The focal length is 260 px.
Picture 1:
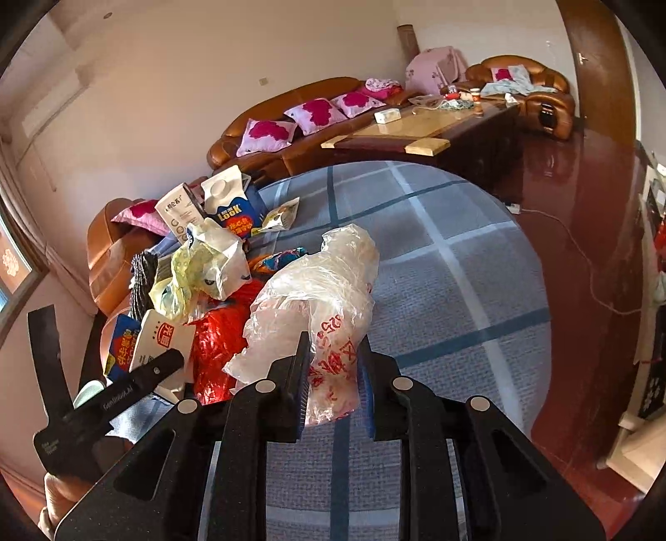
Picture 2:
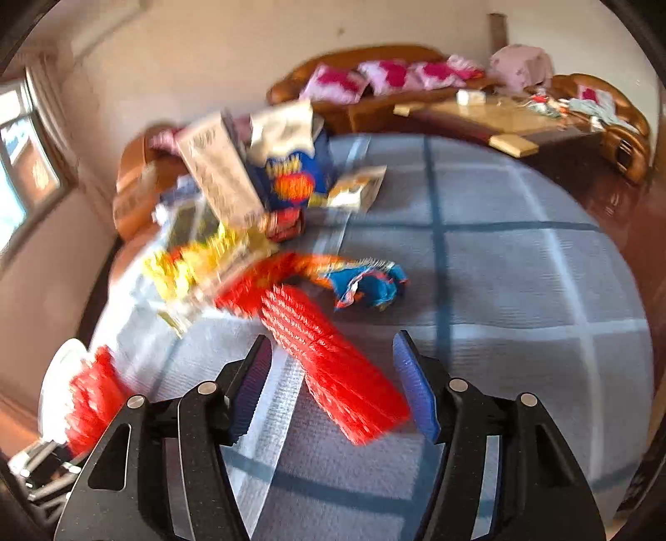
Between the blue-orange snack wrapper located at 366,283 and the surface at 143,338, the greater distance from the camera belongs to the surface at 143,338.
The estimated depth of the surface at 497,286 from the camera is 0.15 metres.
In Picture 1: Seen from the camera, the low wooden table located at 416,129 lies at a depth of 1.07 metres.
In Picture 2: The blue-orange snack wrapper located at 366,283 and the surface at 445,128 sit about 1.08 metres from each other.
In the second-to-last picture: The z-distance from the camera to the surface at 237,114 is 2.21 metres.
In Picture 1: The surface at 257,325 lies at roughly 0.14 metres from the camera.
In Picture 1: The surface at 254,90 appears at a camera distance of 2.18 metres.
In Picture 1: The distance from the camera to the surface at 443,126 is 1.01 metres.
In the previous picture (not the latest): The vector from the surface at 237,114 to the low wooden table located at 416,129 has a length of 2.05 metres.
